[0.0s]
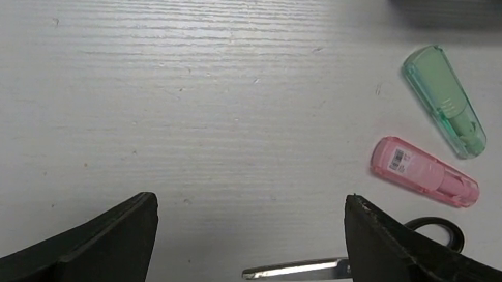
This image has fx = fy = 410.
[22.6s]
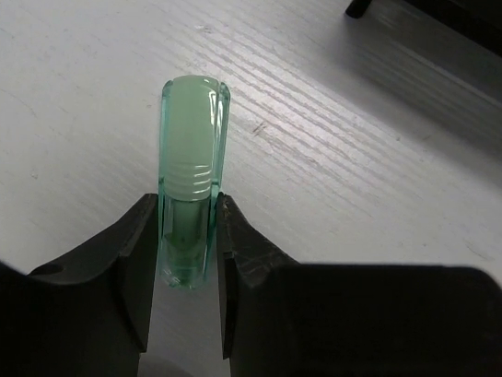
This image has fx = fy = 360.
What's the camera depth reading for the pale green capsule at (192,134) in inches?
5.7 in
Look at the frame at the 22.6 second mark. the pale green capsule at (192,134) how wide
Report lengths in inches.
1.0 in
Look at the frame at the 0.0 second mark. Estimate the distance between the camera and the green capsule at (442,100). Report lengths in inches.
10.5 in
